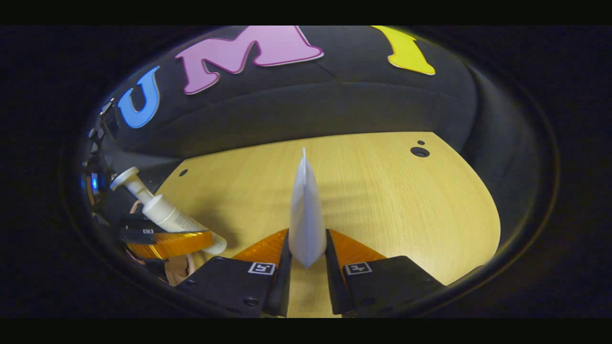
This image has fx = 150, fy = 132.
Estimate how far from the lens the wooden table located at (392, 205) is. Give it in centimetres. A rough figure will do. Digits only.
23
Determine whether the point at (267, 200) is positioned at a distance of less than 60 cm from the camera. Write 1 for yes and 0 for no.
1
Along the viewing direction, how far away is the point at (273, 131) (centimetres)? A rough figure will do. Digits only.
44
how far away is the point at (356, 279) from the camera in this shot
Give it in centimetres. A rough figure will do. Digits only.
6
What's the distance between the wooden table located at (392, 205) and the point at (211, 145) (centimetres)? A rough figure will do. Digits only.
64
